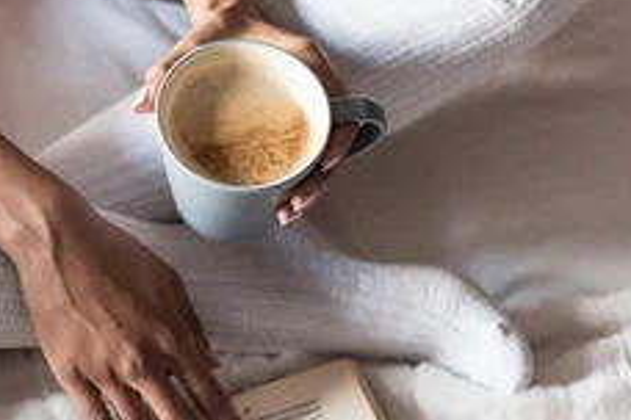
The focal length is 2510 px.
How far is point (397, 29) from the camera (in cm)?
127.0
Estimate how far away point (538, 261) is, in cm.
133.7
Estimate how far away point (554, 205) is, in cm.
135.2
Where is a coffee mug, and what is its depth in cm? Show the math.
Pixel: (261, 92)
Opposite edges: (170, 180), (319, 81)
Apparent size = sqrt((319 - 170)**2 + (180 - 81)**2) = 179 px
Actual size ~ 8.5 cm
Distance from the camera = focal length * actual size / apparent size = 2510 * 8.5 / 179 = 119.2 cm
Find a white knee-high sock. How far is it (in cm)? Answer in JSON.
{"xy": [114, 161], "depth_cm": 129.2}
